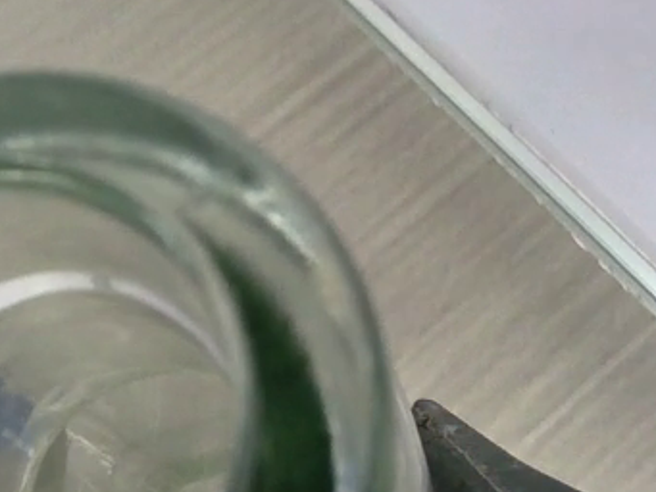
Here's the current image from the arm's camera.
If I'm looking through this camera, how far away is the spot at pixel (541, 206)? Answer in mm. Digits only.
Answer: 369
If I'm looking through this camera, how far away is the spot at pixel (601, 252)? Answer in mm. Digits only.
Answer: 364
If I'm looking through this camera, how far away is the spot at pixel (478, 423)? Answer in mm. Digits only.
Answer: 333
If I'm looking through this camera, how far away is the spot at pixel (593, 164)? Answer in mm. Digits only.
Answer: 368
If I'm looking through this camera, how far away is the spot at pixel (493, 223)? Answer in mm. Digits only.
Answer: 365
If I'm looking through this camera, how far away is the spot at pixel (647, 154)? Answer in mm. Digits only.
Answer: 341
